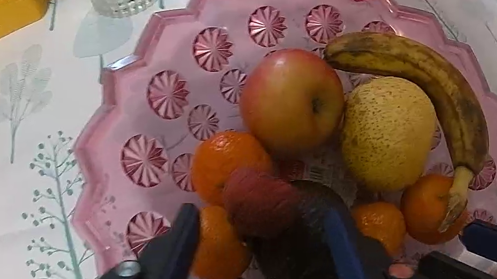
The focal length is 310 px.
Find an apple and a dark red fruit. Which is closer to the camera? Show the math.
Apple: at (291, 101), depth ≈ 16.1 cm
Dark red fruit: at (262, 207), depth ≈ 12.6 cm
Depths: 12.6 < 16.1
Closer to the camera: dark red fruit
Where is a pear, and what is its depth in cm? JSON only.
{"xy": [387, 130], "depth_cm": 15.7}
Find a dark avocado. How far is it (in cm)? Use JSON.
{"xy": [302, 274], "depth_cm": 13.3}
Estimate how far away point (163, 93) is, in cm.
17.6
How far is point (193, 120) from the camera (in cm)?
19.0
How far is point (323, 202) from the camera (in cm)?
15.1
